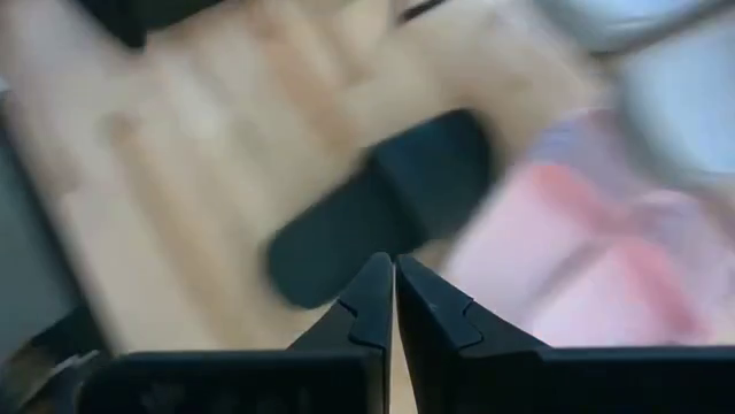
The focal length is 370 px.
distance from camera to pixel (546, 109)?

Roughly 38.1 cm.

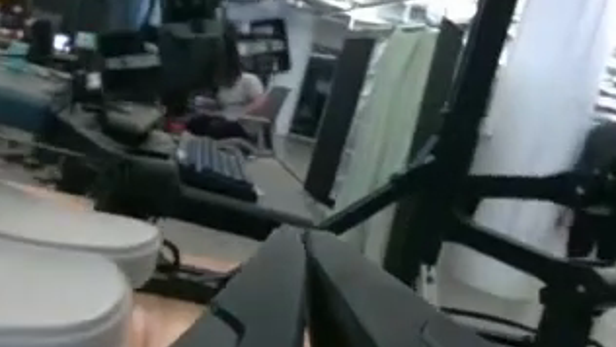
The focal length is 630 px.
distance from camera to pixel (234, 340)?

Roughly 6.7 cm.

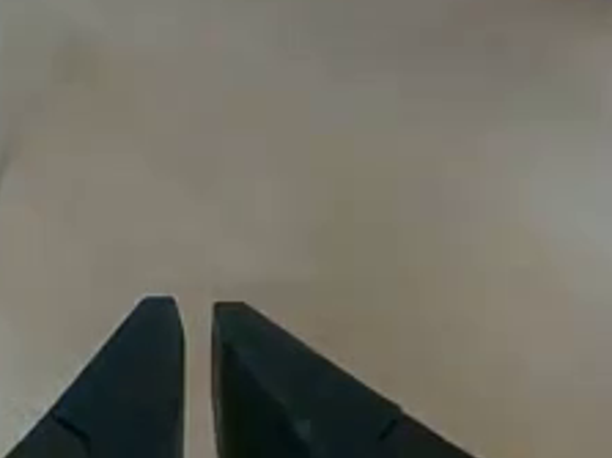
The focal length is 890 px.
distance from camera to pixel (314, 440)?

Roughly 7.2 cm.

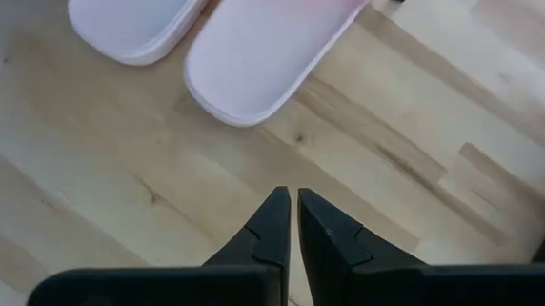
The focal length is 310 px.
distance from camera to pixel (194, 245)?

Roughly 23.5 cm.

